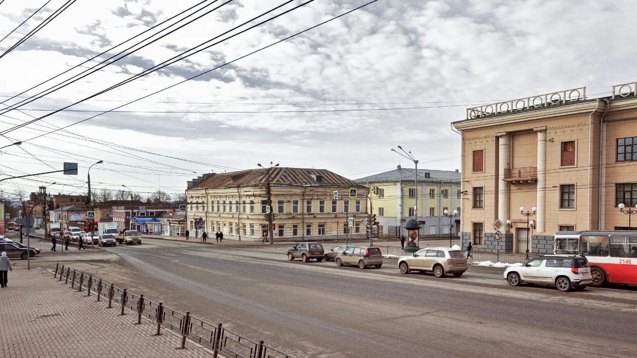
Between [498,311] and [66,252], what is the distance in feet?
138

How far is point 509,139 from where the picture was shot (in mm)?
38131

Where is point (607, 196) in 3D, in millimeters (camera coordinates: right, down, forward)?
(20240, 1213, 32207)

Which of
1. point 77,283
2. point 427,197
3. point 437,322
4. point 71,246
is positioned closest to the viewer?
point 437,322

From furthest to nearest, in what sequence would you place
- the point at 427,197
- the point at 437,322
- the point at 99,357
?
the point at 427,197 → the point at 437,322 → the point at 99,357

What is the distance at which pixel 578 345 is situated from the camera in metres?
10.6

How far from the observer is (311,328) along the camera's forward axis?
12601mm

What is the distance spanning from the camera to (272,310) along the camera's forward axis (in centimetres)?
1517

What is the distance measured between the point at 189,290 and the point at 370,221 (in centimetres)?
2829

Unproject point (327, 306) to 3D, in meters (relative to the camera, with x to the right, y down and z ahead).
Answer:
(0.32, 4.31, 15.78)

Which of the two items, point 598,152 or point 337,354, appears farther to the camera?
point 598,152

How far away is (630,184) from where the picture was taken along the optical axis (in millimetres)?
31201

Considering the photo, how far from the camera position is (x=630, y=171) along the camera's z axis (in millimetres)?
31077

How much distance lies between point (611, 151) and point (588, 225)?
5432mm

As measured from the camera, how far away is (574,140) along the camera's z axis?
110ft

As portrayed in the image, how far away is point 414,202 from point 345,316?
2241 inches

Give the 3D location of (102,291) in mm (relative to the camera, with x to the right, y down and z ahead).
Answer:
(-8748, 4572, 19201)

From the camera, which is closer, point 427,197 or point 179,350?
point 179,350

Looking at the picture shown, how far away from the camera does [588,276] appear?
64.6ft

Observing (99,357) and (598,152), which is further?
(598,152)

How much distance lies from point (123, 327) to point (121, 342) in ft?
5.45

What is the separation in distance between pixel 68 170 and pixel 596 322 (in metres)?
27.3

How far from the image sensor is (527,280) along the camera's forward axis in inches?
819
